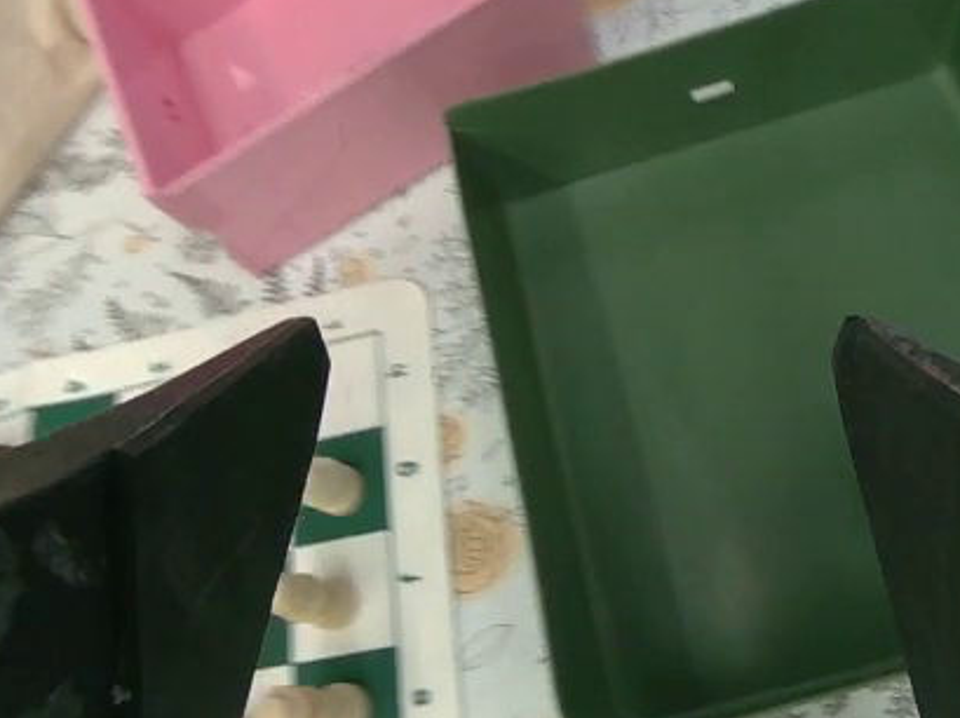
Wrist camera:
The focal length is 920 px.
- Going by the photo, to move the green tray at (810, 313) to where the pink tray at (320, 5) is, would you go right or left?
- Left.
- The pink tray at (320, 5) stays where it is. Does the green tray at (810, 313) need to move up or down in the image to get there?
- Up.
